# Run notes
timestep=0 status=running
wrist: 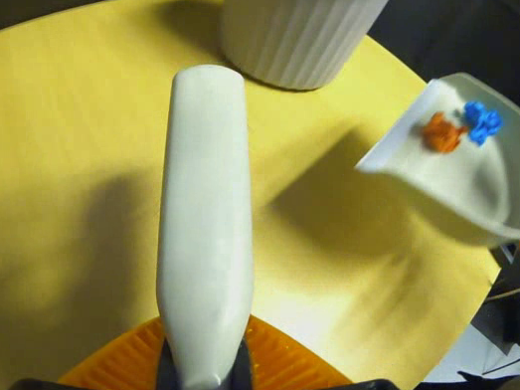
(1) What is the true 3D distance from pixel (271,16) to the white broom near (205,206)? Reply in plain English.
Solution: The real-world distance between pixel (271,16) and the white broom near (205,206) is approximately 266 mm.
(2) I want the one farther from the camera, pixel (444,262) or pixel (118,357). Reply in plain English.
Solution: Of the pair pixel (444,262) and pixel (118,357), the one farther out is pixel (444,262).
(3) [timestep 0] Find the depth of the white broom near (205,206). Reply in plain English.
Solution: The white broom near (205,206) appears at a camera distance of 115 mm.
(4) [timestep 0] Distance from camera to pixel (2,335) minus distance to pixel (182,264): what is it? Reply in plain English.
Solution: Pixel (2,335) is more remote from the camera than pixel (182,264) by 60 mm.
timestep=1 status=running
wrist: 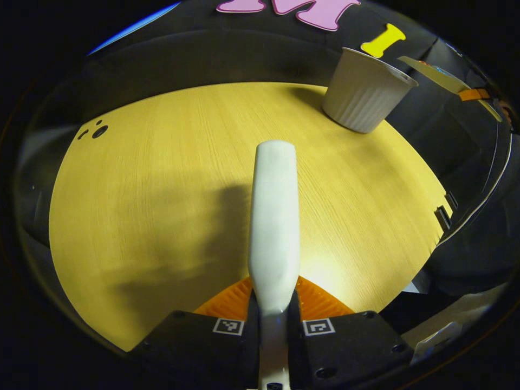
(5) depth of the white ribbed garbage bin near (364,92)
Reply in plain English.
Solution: From the look of it, the white ribbed garbage bin near (364,92) is 268 mm from the camera.
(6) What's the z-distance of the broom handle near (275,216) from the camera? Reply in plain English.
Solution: From the lens, the broom handle near (275,216) is about 113 mm away.
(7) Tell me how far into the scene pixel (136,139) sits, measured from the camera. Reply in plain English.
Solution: The camera depth at pixel (136,139) is 267 mm.
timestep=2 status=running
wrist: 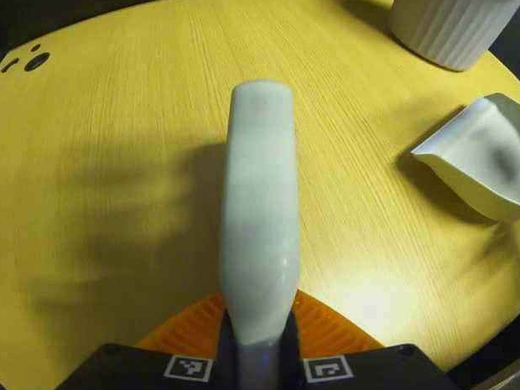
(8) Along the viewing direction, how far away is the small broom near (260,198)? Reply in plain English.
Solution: The camera is separated from the small broom near (260,198) by 108 mm.
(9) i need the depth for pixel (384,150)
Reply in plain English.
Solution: Pixel (384,150) has a depth from the camera of 239 mm.
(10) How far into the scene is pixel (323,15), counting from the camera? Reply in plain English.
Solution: The camera is separated from pixel (323,15) by 335 mm.
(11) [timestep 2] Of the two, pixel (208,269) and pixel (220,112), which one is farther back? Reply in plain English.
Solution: Between pixel (208,269) and pixel (220,112), the one lying at greater depth is pixel (220,112).
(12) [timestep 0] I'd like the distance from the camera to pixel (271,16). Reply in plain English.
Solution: Pixel (271,16) sits 277 mm from the camera.
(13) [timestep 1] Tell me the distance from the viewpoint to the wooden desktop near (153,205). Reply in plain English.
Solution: The distance from the camera to the wooden desktop near (153,205) is 213 mm.
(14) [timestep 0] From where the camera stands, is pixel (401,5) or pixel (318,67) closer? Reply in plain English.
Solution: Comparing pixel (401,5) and pixel (318,67), the smaller distance from the camera belongs to pixel (318,67).
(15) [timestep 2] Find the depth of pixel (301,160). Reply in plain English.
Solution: The distance from the camera to pixel (301,160) is 231 mm.
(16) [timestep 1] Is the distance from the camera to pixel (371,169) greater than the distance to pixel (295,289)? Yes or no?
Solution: yes
